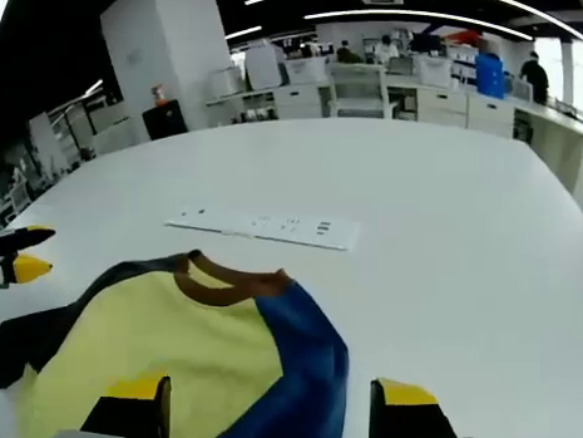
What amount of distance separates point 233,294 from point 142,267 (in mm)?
143

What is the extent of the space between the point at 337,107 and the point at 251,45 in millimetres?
926

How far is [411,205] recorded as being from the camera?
342 millimetres

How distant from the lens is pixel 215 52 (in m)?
2.62

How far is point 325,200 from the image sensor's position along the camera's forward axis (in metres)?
0.38

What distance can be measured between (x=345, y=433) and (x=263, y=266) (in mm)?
189

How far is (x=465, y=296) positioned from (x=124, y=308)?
34.2 centimetres

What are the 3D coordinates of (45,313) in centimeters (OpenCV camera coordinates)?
(-34.3, 11.9, 23.6)

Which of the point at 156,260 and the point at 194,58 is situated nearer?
the point at 156,260

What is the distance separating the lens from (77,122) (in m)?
3.91

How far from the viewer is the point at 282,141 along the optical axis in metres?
0.66

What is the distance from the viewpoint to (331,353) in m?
0.17

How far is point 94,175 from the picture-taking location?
934 mm

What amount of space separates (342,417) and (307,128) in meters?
0.71

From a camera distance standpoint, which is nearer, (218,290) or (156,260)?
(218,290)

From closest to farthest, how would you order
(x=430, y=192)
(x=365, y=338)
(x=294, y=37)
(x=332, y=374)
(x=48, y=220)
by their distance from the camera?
(x=332, y=374) < (x=365, y=338) < (x=430, y=192) < (x=48, y=220) < (x=294, y=37)

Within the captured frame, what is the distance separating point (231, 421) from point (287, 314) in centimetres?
9.9

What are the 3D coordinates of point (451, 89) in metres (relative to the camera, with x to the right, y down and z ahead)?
(1.170, -0.969, 1.512)

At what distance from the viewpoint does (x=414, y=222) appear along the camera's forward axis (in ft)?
1.02

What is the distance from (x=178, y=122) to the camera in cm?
238.0

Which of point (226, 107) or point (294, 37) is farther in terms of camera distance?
point (294, 37)

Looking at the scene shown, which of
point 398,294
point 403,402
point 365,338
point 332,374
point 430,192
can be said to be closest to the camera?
point 403,402

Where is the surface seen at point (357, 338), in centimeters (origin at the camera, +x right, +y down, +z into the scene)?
(5.6, 9.4, 19.6)
